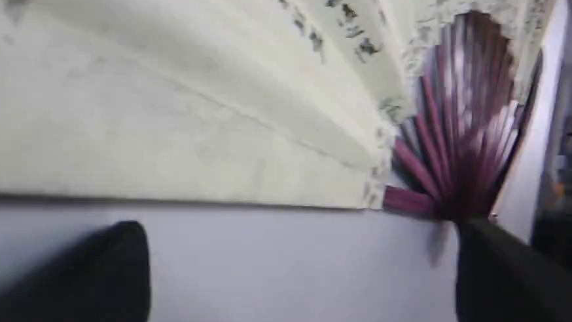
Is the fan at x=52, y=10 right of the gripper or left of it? Left.
